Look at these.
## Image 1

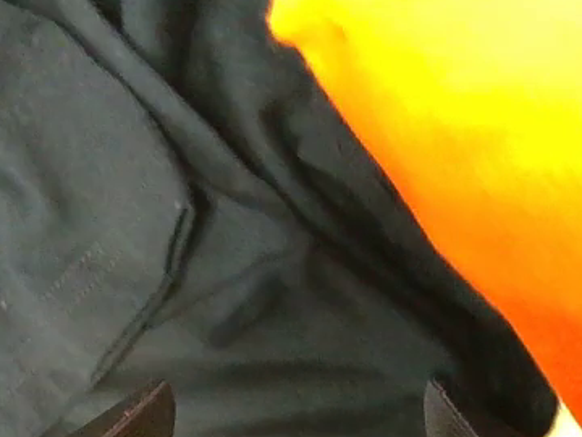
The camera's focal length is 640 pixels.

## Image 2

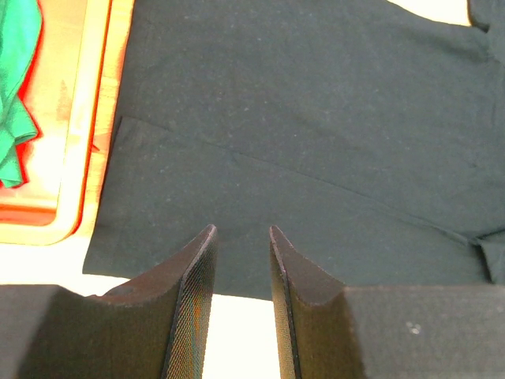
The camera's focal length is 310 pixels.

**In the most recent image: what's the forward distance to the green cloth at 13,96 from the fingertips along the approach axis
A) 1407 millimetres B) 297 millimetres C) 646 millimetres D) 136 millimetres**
D)

